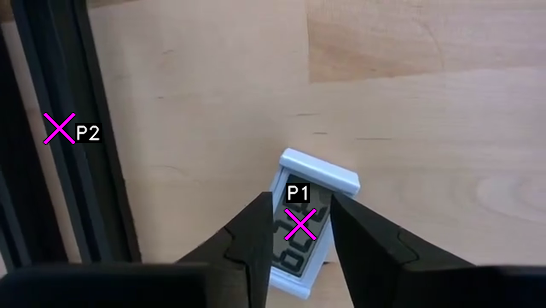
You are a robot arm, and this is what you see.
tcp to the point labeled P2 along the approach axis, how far approximately 1.2 inches
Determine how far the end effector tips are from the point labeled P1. approximately 0.5 inches
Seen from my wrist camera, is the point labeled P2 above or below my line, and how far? up 0.9 inches
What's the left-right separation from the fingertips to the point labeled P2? left 4.5 inches
